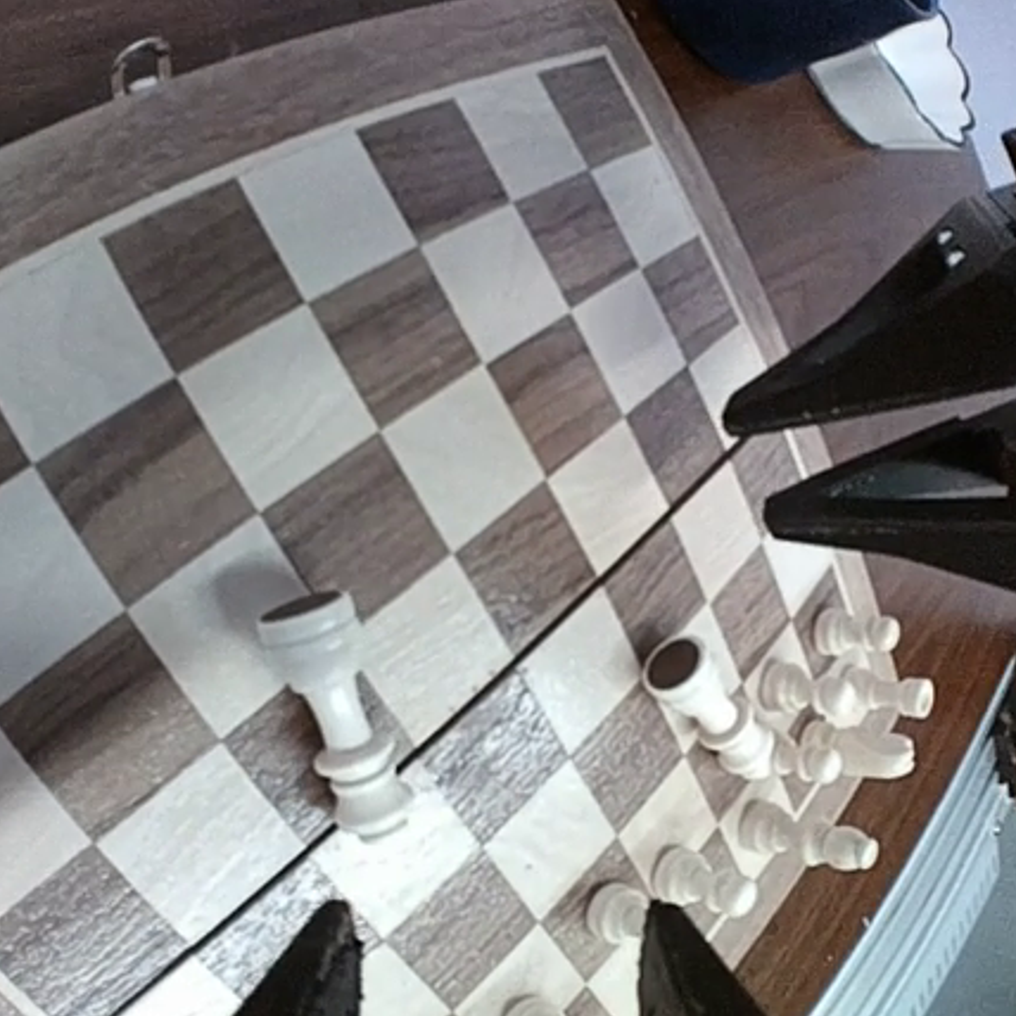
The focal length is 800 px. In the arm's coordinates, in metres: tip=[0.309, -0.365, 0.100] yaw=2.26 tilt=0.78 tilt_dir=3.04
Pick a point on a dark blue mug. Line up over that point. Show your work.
Dark blue mug: at (765, 5)
Going straight down, the gripper lands at: (311, 824)
Gap right in the picture: about 0.140 m
Gap up in the picture: about 0.246 m
Picture right, in the arm's axes = (cos(yaw), sin(yaw)) = (cos(2.26), sin(2.26)) = (-0.636, 0.772)
Picture up, in the arm's axes = (-sin(yaw), cos(yaw)) = (-0.772, -0.636)
Move = gap right * picture right + gap up * picture up = 0.140 * (-0.636, 0.772) + 0.246 * (-0.772, -0.636) = (-0.279, -0.048) m
New position = tip + move = (0.309, -0.365) + (-0.279, -0.048) = (0.030, -0.413) m
Distance to move = sqrt((-0.279)^2 + (-0.048)^2) = 0.283 m
Lined up to begin with (within 0.02 m)? 0.283 >= 0.02, so no
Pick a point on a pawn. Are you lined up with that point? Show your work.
Pawn: at (843, 632)
Going straight down, the gripper lands at: (311, 824)
Gap right in the picture: about 0.173 m
Gap up in the picture: about 0.034 m
Picture right, in the arm's axes = (cos(yaw), sin(yaw)) = (cos(2.26), sin(2.26)) = (-0.636, 0.772)
Picture up, in the arm's axes = (-sin(yaw), cos(yaw)) = (-0.772, -0.636)
Move = gap right * picture right + gap up * picture up = 0.173 * (-0.636, 0.772) + 0.034 * (-0.772, -0.636) = (-0.136, 0.112) m
New position = tip + move = (0.309, -0.365) + (-0.136, 0.112) = (0.173, -0.253) m
Distance to move = sqrt((-0.136)^2 + 0.112^2) = 0.176 m
Lined up (within 0.02 m)? 0.176 >= 0.02, so no
